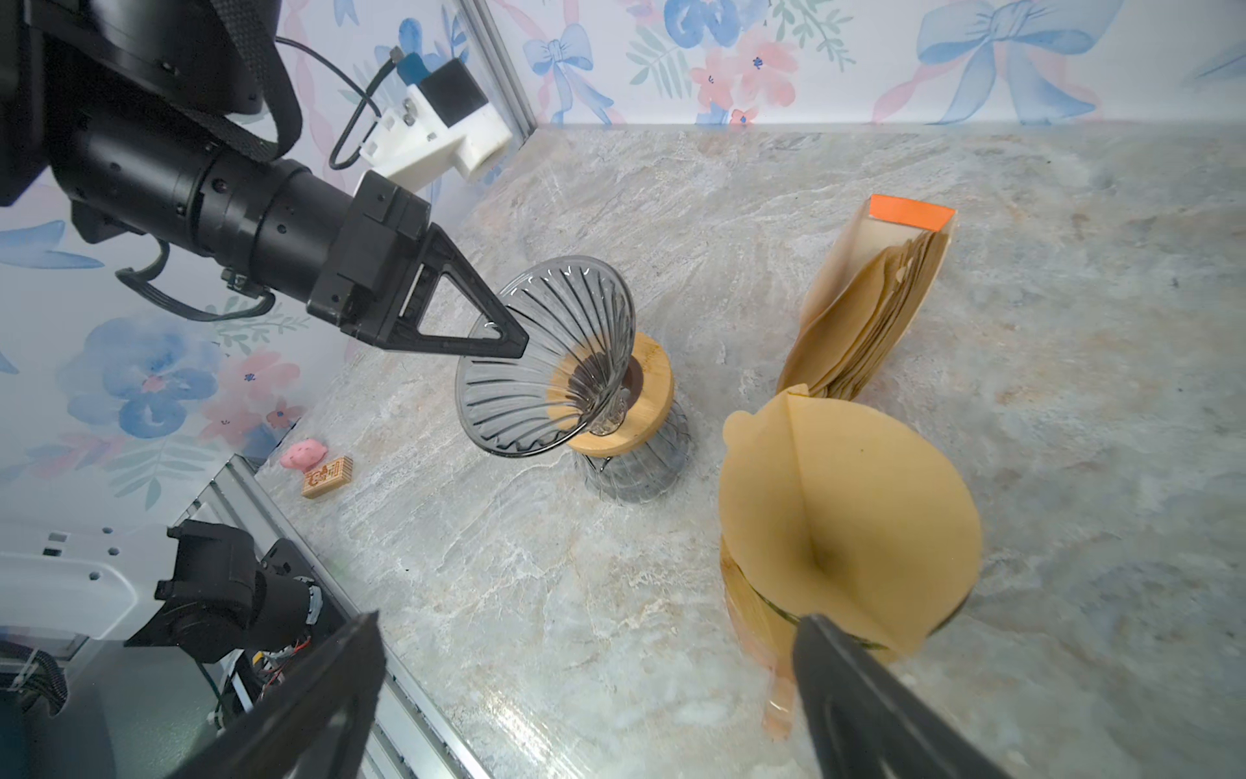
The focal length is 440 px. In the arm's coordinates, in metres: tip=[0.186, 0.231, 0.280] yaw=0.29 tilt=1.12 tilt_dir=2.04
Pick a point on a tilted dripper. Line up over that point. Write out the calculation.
Tilted dripper: at (533, 404)
Where the gripper would land: (722, 694)
Error right in the image ≈ -0.071 m
Error up in the image ≈ 0.138 m
Image right, in the arm's axes = (cos(yaw), sin(yaw)) = (cos(0.29), sin(0.29)) = (0.958, 0.286)
Image up, in the arm's axes = (-sin(yaw), cos(yaw)) = (-0.286, 0.958)
Move = error right × image right + error up × image up = -0.071 × (0.958, 0.286) + 0.138 × (-0.286, 0.958) = (-0.107, 0.112) m
Target = tip + move = (0.186, 0.231) + (-0.107, 0.112) = (0.079, 0.343) m
Length of the move = √((-0.107)² + 0.112²) = 0.155 m
Lined up before moving (within 0.02 m)? 0.155 ≥ 0.02, so no
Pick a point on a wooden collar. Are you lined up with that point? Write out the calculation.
Wooden collar: at (650, 392)
Where the gripper would land: (722, 694)
Error right in the image ≈ -0.008 m
Error up in the image ≈ 0.168 m
Image right, in the arm's axes = (cos(yaw), sin(yaw)) = (cos(0.29), sin(0.29)) = (0.958, 0.286)
Image up, in the arm's axes = (-sin(yaw), cos(yaw)) = (-0.286, 0.958)
Move = error right × image right + error up × image up = -0.008 × (0.958, 0.286) + 0.168 × (-0.286, 0.958) = (-0.056, 0.159) m
Target = tip + move = (0.186, 0.231) + (-0.056, 0.159) = (0.130, 0.390) m
Length of the move = √((-0.056)² + 0.159²) = 0.169 m
Lined up (within 0.02 m)? 0.169 ≥ 0.02, so no
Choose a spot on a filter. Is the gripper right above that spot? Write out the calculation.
Filter: at (843, 499)
Where the gripper would land: (722, 694)
Error right in the image ≈ 0.085 m
Error up in the image ≈ 0.069 m
Image right, in the arm's axes = (cos(yaw), sin(yaw)) = (cos(0.29), sin(0.29)) = (0.958, 0.286)
Image up, in the arm's axes = (-sin(yaw), cos(yaw)) = (-0.286, 0.958)
Move = error right × image right + error up × image up = 0.085 × (0.958, 0.286) + 0.069 × (-0.286, 0.958) = (0.062, 0.090) m
Target = tip + move = (0.186, 0.231) + (0.062, 0.090) = (0.248, 0.321) m
Length of the move = √(0.062² + 0.090²) = 0.109 m
Lined up (within 0.02 m)? 0.109 ≥ 0.02, so no
